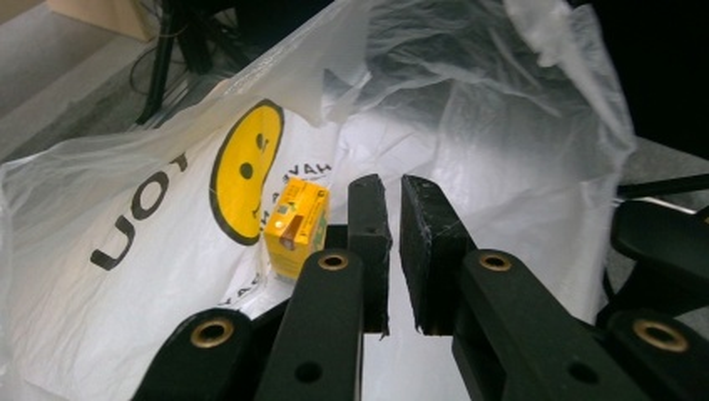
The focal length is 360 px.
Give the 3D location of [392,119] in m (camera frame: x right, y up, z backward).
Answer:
(0.053, 0.114, -0.508)

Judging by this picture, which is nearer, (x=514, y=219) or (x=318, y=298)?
(x=318, y=298)

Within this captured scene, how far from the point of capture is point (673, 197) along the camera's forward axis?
122.2 centimetres

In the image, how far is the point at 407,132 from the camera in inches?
19.71

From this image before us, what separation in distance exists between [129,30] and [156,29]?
127mm

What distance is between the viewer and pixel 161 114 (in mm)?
1412

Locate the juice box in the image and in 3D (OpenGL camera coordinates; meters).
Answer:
(298, 226), at (-0.048, -0.022, -0.314)

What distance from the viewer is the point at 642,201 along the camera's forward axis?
44.7 cm

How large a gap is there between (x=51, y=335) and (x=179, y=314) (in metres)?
0.113

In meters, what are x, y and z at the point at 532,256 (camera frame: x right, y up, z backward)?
(0.208, -0.065, -0.422)

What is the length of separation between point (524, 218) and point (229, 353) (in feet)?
1.481

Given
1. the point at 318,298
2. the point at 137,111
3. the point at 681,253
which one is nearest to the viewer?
the point at 318,298

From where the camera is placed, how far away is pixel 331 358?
51 millimetres

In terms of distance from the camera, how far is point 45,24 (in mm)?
1687

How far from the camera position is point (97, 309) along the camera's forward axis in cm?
34.9

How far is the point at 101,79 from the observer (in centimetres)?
151.7

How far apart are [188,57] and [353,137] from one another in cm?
130.0

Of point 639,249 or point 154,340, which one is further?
point 639,249
